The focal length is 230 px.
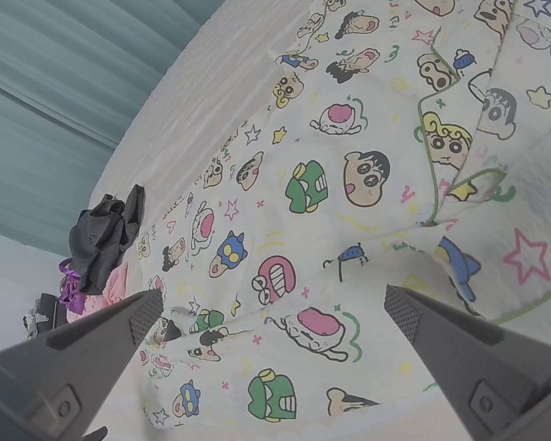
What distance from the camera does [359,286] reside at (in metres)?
0.153

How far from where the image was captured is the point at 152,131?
68.6cm

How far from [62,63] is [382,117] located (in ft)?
5.727

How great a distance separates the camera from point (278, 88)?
255 millimetres

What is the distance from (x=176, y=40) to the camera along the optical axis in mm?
1076

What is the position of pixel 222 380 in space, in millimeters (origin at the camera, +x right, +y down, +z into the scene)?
(-48, 153, 201)

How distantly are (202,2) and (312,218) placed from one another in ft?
5.019

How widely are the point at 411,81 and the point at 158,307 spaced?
9.56 inches

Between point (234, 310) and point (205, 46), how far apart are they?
2.677ft

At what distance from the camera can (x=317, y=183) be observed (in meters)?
0.206

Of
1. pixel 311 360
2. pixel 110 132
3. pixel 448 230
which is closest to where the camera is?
pixel 448 230

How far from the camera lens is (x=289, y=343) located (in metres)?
0.170

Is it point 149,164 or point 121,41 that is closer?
point 149,164

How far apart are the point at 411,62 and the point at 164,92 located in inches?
36.45

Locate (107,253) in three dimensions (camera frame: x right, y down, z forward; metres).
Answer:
(-0.401, 0.095, 0.494)

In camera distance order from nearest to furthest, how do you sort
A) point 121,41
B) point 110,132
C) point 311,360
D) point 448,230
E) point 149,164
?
1. point 448,230
2. point 311,360
3. point 149,164
4. point 121,41
5. point 110,132

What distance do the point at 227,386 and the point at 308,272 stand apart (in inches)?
5.20

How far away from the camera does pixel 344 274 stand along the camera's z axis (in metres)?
0.163

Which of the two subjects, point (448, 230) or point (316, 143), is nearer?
point (448, 230)

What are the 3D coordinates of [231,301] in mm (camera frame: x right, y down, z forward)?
(-44, 83, 236)

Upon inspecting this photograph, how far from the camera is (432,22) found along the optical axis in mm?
154

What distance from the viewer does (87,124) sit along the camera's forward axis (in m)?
1.224

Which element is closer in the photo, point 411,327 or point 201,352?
point 411,327
